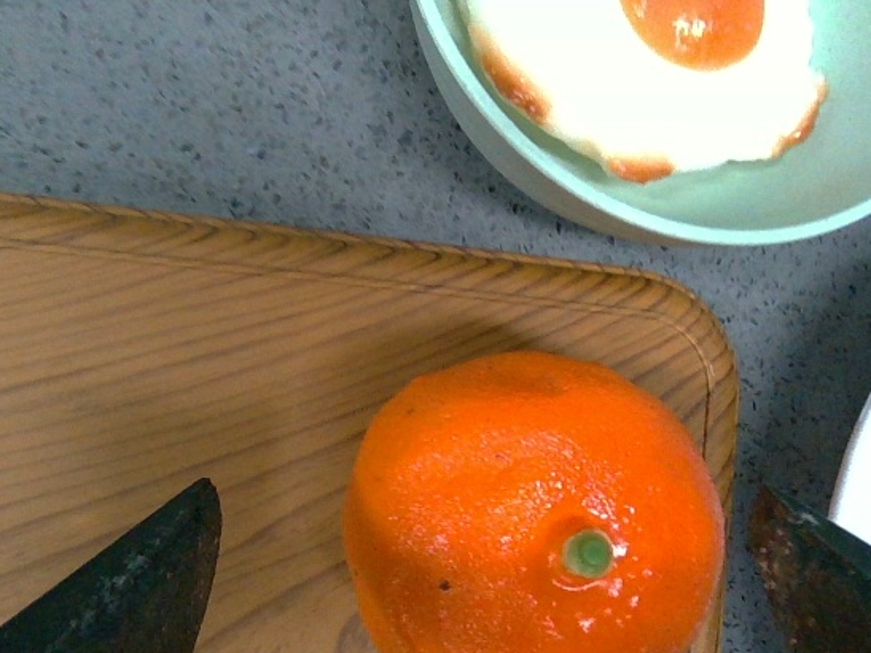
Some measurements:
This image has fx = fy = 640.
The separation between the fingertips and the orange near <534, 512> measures 0.008 m.
